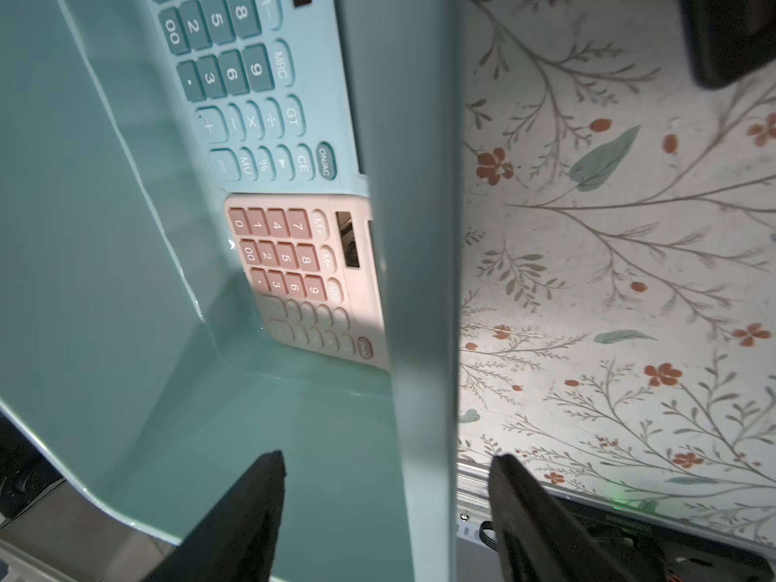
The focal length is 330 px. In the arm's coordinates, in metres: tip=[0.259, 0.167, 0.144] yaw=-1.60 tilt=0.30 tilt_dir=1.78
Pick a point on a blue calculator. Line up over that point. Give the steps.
Blue calculator: at (250, 89)
Going straight down, the gripper lands at: (394, 461)
Error right in the image ≈ -0.122 m
Error up in the image ≈ 0.087 m
Image right, in the arm's axes = (cos(yaw), sin(yaw)) = (cos(-1.60), sin(-1.60)) = (-0.029, -1.000)
Image up, in the arm's axes = (-sin(yaw), cos(yaw)) = (1.000, -0.029)
Move = error right · image right + error up · image up = -0.122 · (-0.029, -1.000) + 0.087 · (1.000, -0.029) = (0.091, 0.119) m
Goal = tip + move = (0.259, 0.167) + (0.091, 0.119) = (0.350, 0.286) m
Distance to move = √(0.091² + 0.119²) = 0.150 m
Lined up already (within 0.02 m)? 0.150 ≥ 0.02, so no
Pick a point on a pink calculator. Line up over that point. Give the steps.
Pink calculator: at (301, 271)
Going straight down, the gripper lands at: (394, 461)
Error right in the image ≈ -0.106 m
Error up in the image ≈ -0.019 m, ignoring height (the point only appears above the landing spot because of the viewpoint)
Image right, in the arm's axes = (cos(yaw), sin(yaw)) = (cos(-1.60), sin(-1.60)) = (-0.029, -1.000)
Image up, in the arm's axes = (-sin(yaw), cos(yaw)) = (1.000, -0.029)
Move = error right · image right + error up · image up = -0.106 · (-0.029, -1.000) + (-0.019) · (1.000, -0.029) = (-0.016, 0.107) m
Goal = tip + move = (0.259, 0.167) + (-0.016, 0.107) = (0.243, 0.274) m
Distance to move = √((-0.016)² + 0.107²) = 0.108 m
Lined up already (within 0.02 m)? 0.108 ≥ 0.02, so no
